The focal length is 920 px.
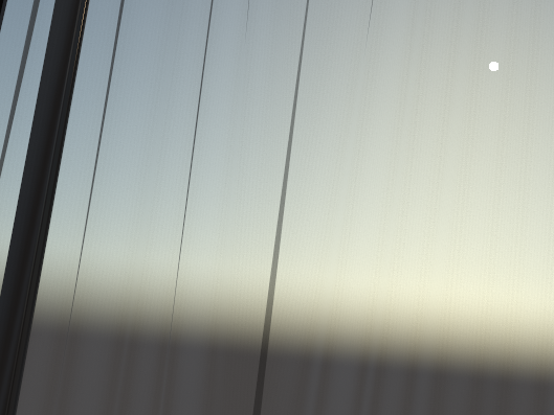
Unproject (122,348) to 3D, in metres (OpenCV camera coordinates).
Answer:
(-0.35, 0.32, 2.14)

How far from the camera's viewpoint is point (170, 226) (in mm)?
2148

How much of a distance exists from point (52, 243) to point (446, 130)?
95 centimetres

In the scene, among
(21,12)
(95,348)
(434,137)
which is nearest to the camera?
(434,137)

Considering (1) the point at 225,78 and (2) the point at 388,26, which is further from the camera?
(1) the point at 225,78

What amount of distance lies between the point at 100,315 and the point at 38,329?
0.16 meters

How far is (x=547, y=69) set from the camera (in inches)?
75.6

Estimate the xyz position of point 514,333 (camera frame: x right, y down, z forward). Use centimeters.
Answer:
(47, 25, 181)

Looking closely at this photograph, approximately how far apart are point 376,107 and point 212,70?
1.32 ft

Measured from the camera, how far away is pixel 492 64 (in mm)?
1934

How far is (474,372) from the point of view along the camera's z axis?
1.86m

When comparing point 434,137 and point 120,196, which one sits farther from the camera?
point 120,196

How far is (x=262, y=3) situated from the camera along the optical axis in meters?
2.15

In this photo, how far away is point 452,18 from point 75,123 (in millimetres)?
932

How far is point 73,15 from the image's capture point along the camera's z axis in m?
2.37

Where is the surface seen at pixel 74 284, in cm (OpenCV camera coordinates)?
(-47, 18, 222)

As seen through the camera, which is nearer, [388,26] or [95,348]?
[388,26]

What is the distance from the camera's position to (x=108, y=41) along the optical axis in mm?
2332

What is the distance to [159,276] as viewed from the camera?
6.97 feet

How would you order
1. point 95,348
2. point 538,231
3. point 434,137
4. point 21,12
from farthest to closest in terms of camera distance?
1. point 21,12
2. point 95,348
3. point 434,137
4. point 538,231

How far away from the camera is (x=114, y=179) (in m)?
2.18

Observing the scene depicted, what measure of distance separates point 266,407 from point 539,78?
90 centimetres

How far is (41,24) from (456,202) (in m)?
1.13
